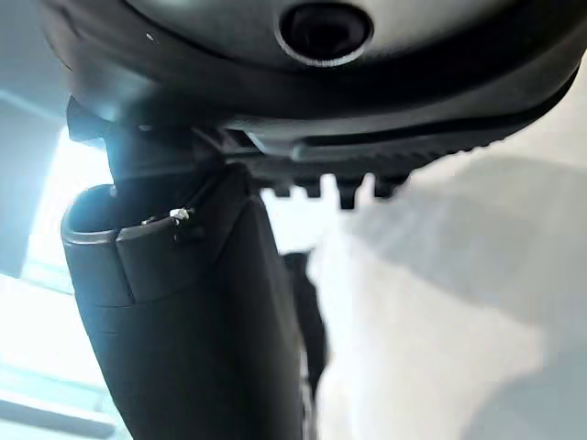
**Question:** For this image, determine the depth of the point at <533, 295>.
**Answer:** Around 0.138 meters.

**Question:** Depth reading at the point at <463, 301>?
**Answer:** Around 0.159 meters.

**Question:** i need the depth for the point at <427, 48>
**Answer:** Around 0.046 meters.

**Question:** Less than 0.07 meters between the lens and the point at <113, 56>? Return a boolean.
**Answer:** True

**Question:** I'd like the distance from the camera to the point at <566, 376>.
**Answer:** Around 0.117 meters.

**Question:** The point at <448, 351> — depth?
**Answer:** Around 0.152 meters.

**Question:** What's the z-distance of the point at <494, 333> from the camera?
**Answer:** Around 0.143 meters.

**Question:** How distant is the point at <113, 56> from the point at <533, 295>?
**Answer:** Around 0.185 meters.

